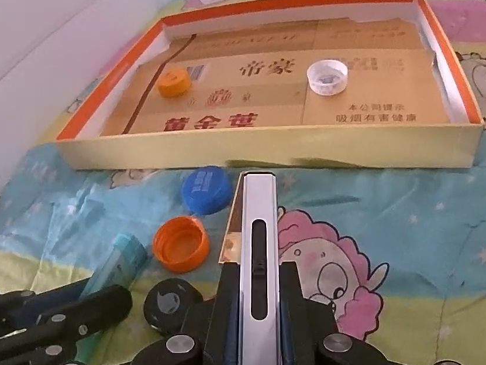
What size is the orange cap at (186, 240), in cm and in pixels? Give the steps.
Real size ≈ 3.1 cm
Edge pixels: (157, 258), (204, 230)
Apparent size = √((204 - 157)² + (258 - 230)²) = 55 px
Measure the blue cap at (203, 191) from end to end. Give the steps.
Real size ≈ 3.0 cm
Edge pixels: (183, 200), (230, 180)
Apparent size = √((230 - 183)² + (200 - 180)²) = 51 px
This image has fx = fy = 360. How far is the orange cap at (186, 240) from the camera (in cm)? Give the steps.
Depth = focal length × real size / apparent size = 360 × 3.1 / 55 = 20.3 cm
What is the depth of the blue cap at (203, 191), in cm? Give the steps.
Depth = focal length × real size / apparent size = 360 × 3.0 / 51 = 21.2 cm
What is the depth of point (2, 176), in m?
0.295
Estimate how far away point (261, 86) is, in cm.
28.6
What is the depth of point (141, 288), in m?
0.185
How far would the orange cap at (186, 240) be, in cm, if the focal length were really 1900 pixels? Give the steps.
Depth = focal length × real size / apparent size = 1900 × 3.1 / 55 = 107.1 cm
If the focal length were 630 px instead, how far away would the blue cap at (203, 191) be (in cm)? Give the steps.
Depth = focal length × real size / apparent size = 630 × 3.0 / 51 = 37.1 cm
